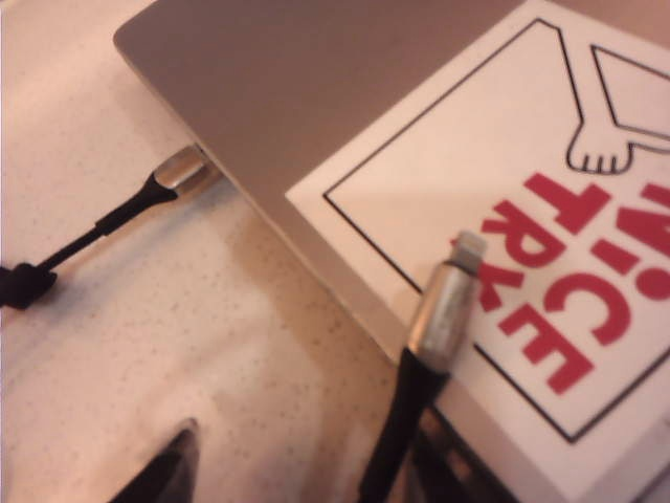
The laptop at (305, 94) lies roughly 10 centimeters from the fingertips.
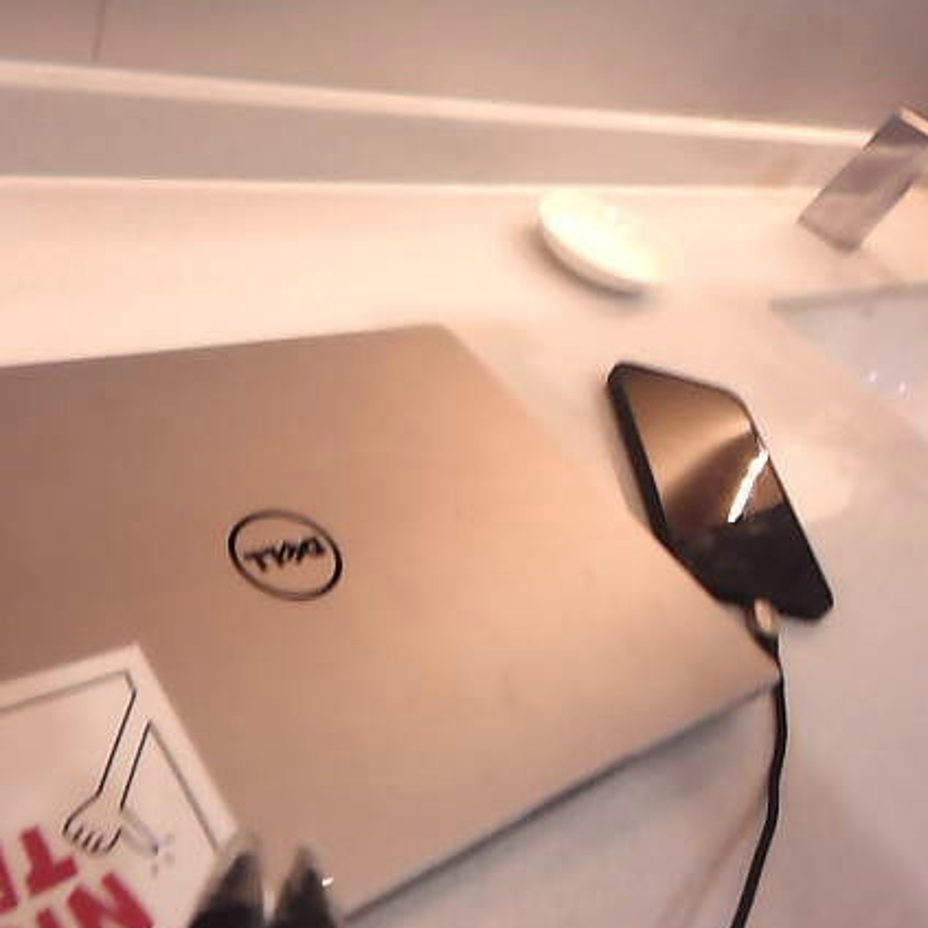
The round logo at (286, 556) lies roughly 25 centimeters from the fingertips.
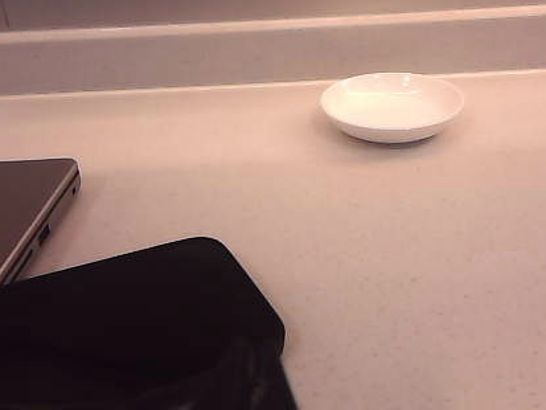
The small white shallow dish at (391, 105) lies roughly 36 centimeters from the fingertips.
